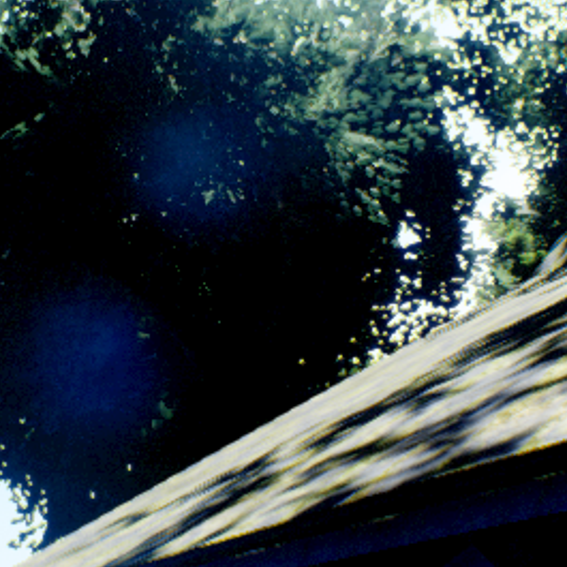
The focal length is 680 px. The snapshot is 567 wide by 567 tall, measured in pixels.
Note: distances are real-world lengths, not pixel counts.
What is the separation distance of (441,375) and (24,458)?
21909 millimetres

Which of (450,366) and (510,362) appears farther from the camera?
(450,366)

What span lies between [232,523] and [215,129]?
18.6m

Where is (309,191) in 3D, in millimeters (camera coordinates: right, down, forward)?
(710, -3344, 25191)

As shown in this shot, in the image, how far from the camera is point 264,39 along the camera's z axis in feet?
55.7

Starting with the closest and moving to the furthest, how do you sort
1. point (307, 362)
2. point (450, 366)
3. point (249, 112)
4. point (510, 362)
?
1. point (510, 362)
2. point (450, 366)
3. point (249, 112)
4. point (307, 362)

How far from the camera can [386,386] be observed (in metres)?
6.99

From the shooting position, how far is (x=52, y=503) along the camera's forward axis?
25.9m

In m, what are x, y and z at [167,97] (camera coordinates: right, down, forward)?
(-3.33, -5.27, 18.87)

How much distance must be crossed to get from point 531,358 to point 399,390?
195cm

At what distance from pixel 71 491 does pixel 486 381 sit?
24925 mm

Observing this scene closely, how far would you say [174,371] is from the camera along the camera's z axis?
79.2 ft

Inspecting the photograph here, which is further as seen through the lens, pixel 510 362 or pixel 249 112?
pixel 249 112

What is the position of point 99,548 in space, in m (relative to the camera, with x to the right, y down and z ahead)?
(-1.38, 1.95, 4.95)

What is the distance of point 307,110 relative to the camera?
18.4 meters

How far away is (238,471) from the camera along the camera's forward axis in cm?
565

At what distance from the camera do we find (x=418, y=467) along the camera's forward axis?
8.66 feet

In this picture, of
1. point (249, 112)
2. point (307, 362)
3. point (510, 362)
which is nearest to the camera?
point (510, 362)

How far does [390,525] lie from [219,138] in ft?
63.1

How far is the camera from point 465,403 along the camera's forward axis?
360 cm

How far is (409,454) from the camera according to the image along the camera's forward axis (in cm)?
296

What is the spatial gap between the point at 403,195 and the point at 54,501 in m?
17.7

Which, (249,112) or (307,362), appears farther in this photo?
(307,362)
